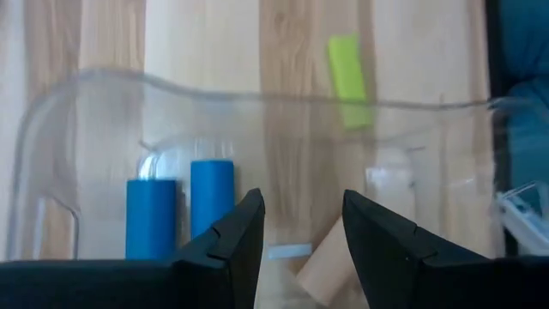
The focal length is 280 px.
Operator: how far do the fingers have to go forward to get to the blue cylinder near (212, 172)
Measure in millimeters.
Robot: 70mm
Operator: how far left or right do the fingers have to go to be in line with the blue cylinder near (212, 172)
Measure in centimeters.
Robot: 5.3cm left
